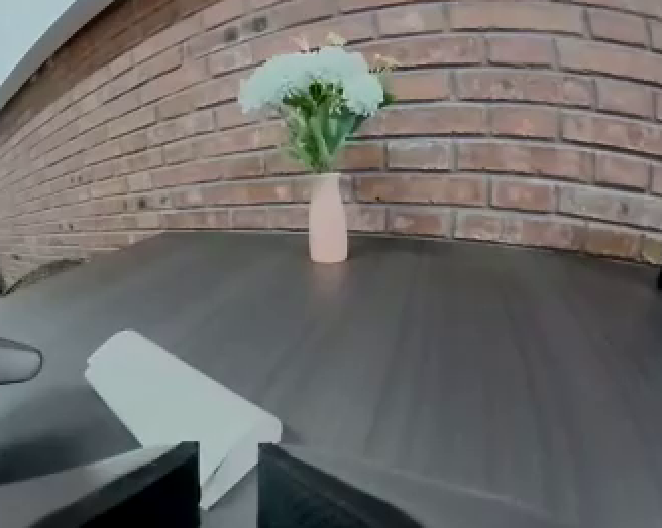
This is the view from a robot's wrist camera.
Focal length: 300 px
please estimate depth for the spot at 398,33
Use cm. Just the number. 48.3
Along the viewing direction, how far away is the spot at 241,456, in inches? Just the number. 5.2
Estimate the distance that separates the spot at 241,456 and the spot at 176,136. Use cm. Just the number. 75.3
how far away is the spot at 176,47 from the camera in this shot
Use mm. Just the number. 585
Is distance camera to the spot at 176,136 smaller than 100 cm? Yes
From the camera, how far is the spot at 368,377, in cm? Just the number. 22.3
